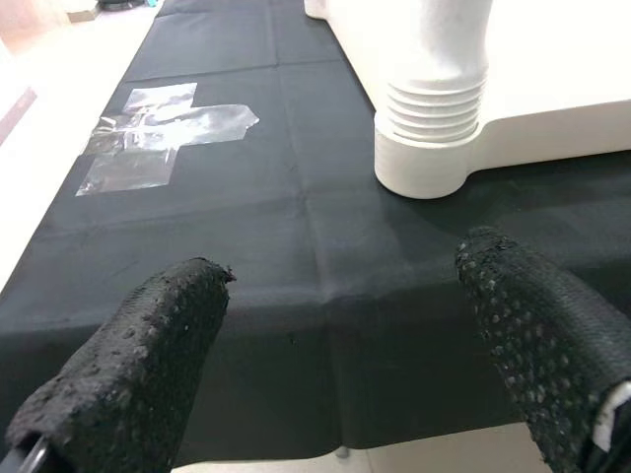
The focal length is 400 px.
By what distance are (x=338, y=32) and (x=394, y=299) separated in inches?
12.09

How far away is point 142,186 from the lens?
243 millimetres

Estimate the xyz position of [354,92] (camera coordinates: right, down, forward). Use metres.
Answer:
(0.029, -0.111, 0.313)

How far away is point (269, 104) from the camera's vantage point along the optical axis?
0.31 meters

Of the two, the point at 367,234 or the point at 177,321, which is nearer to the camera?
the point at 177,321

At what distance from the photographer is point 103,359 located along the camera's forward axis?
0.06m

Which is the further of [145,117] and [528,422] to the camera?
[145,117]

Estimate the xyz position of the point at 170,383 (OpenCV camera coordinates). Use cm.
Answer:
(-2.5, 2.5, 6.7)

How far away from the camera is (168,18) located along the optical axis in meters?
0.48

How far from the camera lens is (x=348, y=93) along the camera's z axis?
0.31 m

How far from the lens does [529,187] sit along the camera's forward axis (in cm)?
21.9

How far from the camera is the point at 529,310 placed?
72mm

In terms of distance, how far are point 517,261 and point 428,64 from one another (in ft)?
0.41

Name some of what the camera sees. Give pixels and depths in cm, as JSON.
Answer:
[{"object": "socket", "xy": [429, 148], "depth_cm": 19.5}]

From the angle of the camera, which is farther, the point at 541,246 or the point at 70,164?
the point at 70,164

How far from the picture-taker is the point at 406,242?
0.640ft

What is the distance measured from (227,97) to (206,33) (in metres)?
0.16

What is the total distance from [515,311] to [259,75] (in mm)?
324
